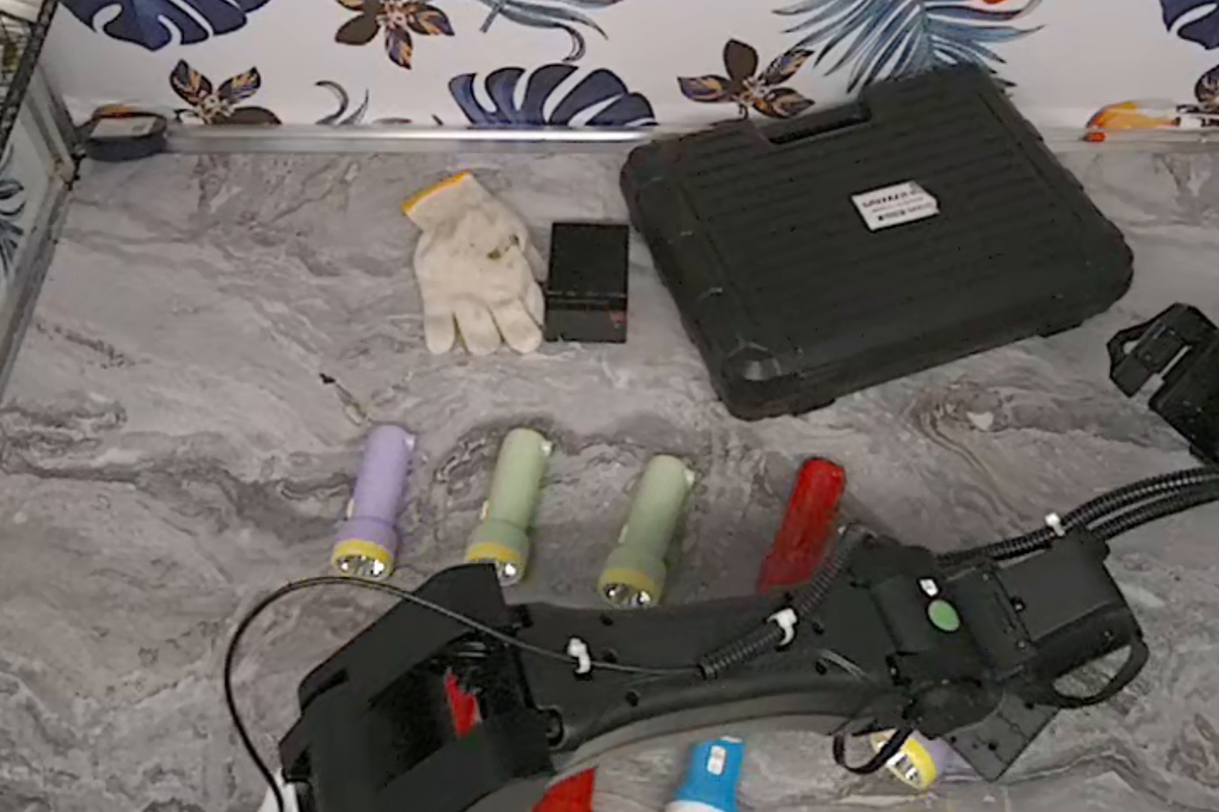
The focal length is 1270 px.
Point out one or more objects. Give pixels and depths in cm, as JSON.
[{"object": "black plastic tool case", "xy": [806, 254], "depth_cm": 106.0}, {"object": "small black box", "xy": [588, 278], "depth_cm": 108.3}, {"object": "white work glove", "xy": [480, 286], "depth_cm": 112.2}]
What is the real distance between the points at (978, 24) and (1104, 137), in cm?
20.8
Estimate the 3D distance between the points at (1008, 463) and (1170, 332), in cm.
25.0
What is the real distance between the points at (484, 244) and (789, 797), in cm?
52.8
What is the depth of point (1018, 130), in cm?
116.0
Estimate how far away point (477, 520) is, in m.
0.963
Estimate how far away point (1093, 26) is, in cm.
118.0
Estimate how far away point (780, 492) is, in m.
0.991
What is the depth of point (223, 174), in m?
1.217
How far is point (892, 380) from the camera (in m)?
1.056
